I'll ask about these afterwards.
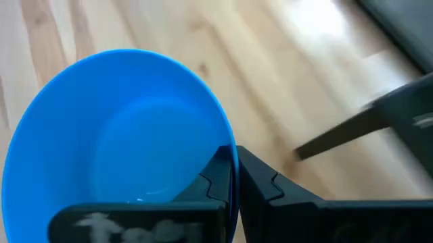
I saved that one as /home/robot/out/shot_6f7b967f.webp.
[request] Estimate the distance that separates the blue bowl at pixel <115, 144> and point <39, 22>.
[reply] 327 millimetres or so.
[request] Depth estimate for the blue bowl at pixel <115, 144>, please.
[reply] That's 142 millimetres.
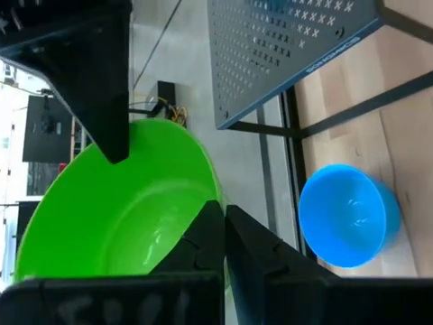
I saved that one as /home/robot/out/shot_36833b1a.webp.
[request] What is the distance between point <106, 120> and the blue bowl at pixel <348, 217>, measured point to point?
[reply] About 342 millimetres.
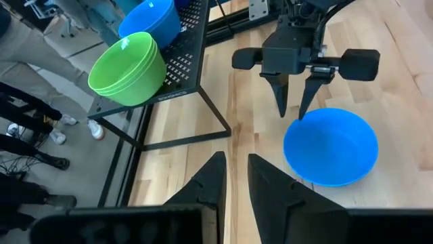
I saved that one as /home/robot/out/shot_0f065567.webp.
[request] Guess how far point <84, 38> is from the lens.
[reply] Roughly 3393 millimetres.
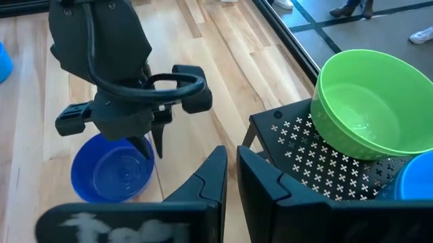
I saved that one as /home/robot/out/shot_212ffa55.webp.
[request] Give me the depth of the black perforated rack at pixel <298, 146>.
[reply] Close to 233 millimetres.
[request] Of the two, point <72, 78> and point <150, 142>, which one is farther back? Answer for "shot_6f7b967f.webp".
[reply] Probably point <150, 142>.
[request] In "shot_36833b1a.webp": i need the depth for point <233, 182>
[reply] Maybe 2221 millimetres.
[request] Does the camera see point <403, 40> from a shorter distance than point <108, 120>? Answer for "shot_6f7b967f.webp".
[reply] No
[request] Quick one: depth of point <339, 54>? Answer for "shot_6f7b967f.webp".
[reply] 325 millimetres from the camera.
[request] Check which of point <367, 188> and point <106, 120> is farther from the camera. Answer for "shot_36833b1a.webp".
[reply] Point <367, 188>, by depth.
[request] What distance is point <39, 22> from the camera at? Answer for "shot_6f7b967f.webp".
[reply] It's roughly 335 millimetres from the lens.
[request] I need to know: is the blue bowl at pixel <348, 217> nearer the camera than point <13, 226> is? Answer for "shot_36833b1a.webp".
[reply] Yes
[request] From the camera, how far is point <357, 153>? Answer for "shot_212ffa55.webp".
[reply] Approximately 211 millimetres.
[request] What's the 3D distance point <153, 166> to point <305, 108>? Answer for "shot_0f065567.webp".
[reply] Best guess: 331 millimetres.
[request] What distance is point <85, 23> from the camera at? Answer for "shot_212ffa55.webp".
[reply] 150 millimetres, roughly.
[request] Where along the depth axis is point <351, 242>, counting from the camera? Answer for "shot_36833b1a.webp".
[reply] About 371 millimetres.
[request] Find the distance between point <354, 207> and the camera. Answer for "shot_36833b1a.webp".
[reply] The depth is 380 millimetres.
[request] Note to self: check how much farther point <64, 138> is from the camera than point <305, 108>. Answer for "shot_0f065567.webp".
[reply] 1936 millimetres.
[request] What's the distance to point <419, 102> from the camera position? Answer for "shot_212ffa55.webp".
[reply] 224 millimetres.
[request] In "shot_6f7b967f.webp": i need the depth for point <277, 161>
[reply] 267 millimetres or so.
